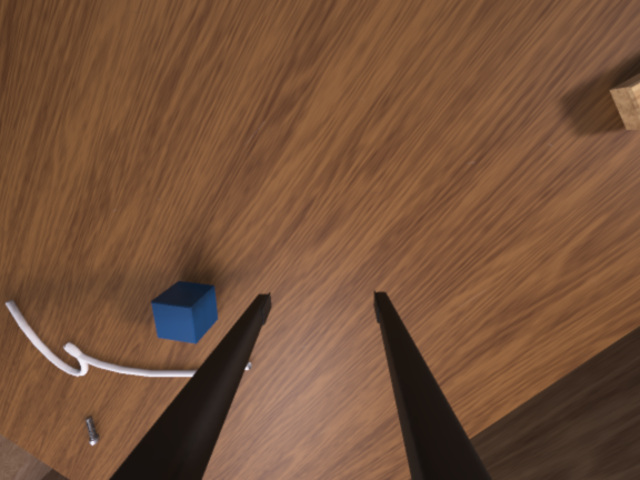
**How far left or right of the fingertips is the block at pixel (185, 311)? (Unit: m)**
0.088 meters left

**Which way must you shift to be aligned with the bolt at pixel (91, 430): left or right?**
left

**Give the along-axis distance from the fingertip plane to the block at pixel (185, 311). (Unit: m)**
about 0.036 meters

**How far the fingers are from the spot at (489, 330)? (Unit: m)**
about 0.115 meters

